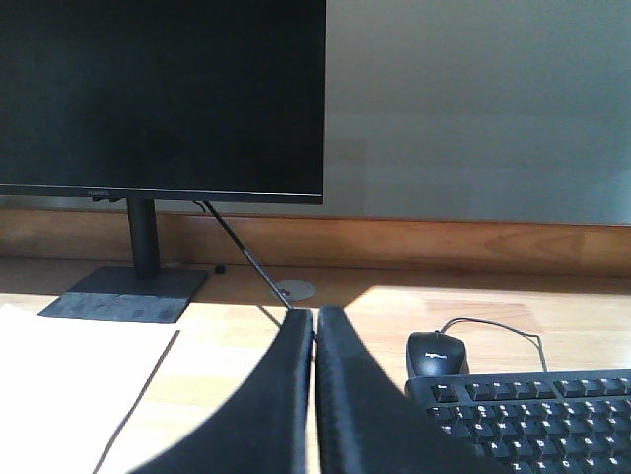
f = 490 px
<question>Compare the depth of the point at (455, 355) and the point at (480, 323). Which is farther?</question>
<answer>Given the point at (455, 355) and the point at (480, 323), the farther one from the lens is the point at (480, 323).</answer>
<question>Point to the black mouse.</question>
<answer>(438, 352)</answer>
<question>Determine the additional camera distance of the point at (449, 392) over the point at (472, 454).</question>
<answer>From the viewpoint, the point at (449, 392) is farther than the point at (472, 454) by approximately 36.6 centimetres.</answer>
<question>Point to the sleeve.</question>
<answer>No sleeve in view, so I can't say.</answer>
